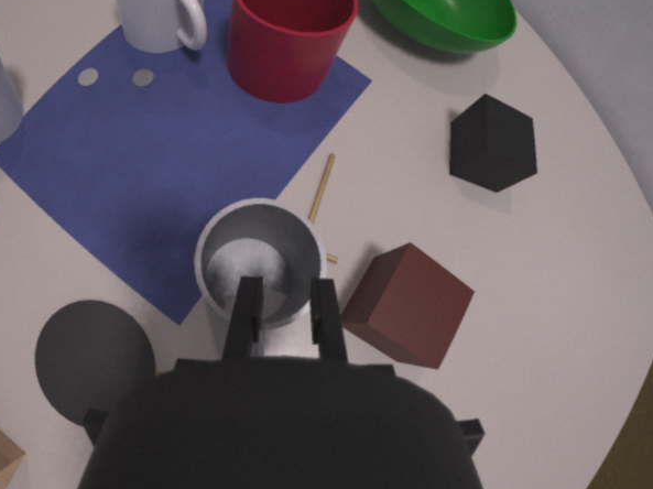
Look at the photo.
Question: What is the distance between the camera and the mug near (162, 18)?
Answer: Approx. 9.7 inches.

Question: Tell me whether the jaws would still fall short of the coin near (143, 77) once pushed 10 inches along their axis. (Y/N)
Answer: N.

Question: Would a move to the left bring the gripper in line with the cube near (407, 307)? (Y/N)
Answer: N.

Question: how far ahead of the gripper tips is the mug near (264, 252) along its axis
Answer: Approx. 4.4 inches.

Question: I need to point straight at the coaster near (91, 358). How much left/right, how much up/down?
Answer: Left by 5.4 inches and down by 3.4 inches.

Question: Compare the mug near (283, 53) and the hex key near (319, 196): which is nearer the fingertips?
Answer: The hex key.

